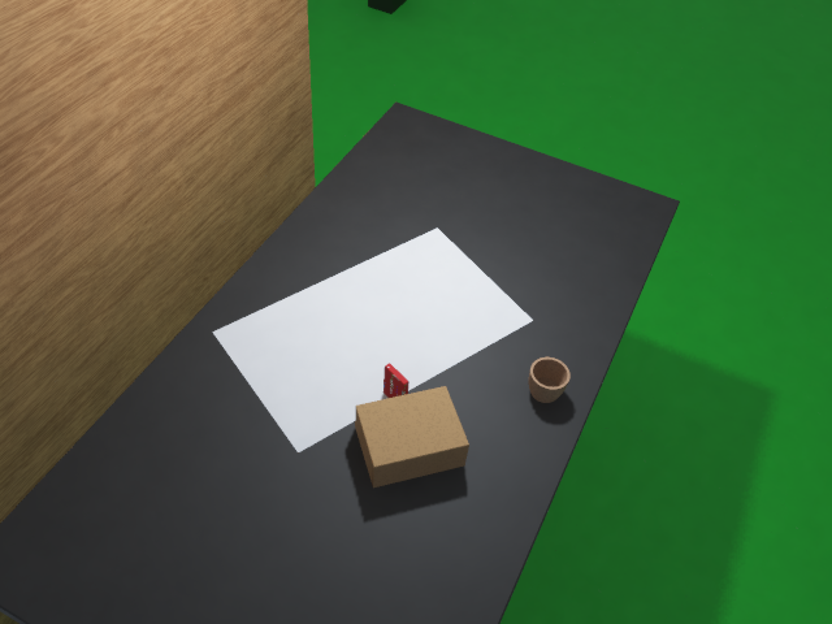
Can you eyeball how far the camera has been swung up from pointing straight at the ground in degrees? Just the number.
41
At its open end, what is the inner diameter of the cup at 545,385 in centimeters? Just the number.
4.5
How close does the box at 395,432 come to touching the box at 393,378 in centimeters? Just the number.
0.8
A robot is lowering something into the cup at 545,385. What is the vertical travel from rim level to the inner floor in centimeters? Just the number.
3.5
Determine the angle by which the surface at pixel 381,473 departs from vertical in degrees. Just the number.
0
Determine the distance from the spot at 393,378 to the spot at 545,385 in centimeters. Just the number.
21.4
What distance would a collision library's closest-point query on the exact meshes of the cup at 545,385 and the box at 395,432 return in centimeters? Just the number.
11.6
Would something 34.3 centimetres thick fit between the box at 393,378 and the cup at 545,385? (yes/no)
No.
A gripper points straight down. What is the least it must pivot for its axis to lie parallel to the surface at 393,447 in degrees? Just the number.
90
